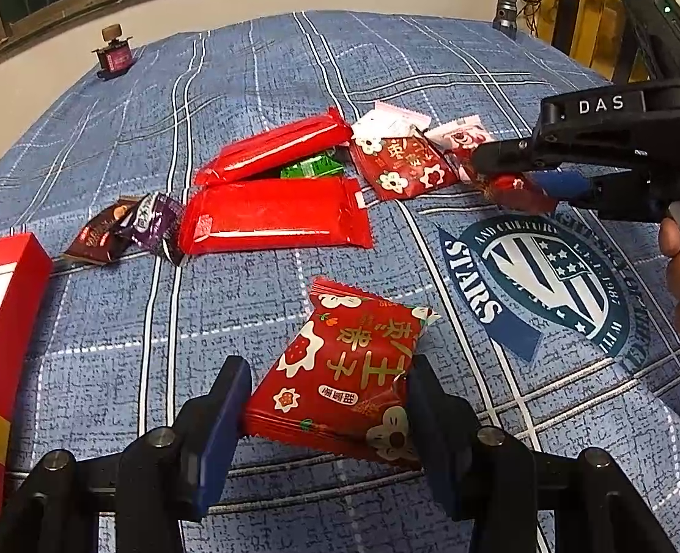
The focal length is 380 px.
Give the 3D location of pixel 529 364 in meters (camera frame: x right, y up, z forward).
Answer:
(0.092, -0.043, 0.162)

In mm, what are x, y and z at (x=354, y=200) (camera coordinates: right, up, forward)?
(9, 47, 233)

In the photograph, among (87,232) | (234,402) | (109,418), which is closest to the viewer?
(234,402)

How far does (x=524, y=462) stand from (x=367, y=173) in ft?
0.676

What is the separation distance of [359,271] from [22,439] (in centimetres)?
20.8

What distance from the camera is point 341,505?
127 mm

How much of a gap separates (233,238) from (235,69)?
0.267 m

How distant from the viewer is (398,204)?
0.772 feet

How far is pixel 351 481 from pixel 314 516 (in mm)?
21

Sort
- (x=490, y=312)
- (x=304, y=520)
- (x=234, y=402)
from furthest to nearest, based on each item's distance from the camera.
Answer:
1. (x=490, y=312)
2. (x=304, y=520)
3. (x=234, y=402)

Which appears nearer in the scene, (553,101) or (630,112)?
(630,112)

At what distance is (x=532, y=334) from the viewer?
0.173 m

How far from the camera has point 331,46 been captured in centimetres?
36.4

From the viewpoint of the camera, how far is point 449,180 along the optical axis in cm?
24.9

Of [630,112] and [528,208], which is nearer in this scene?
[630,112]

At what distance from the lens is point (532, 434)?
140mm

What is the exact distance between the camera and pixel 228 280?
0.660 ft

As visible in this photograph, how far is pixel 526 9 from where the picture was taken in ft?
3.619

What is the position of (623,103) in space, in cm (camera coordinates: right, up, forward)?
(10.6, 6.2, 9.9)

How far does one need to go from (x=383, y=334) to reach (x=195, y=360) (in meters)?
0.099

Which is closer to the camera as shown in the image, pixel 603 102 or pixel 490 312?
pixel 603 102

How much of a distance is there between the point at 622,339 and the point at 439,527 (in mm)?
144

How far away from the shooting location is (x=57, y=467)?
55 mm
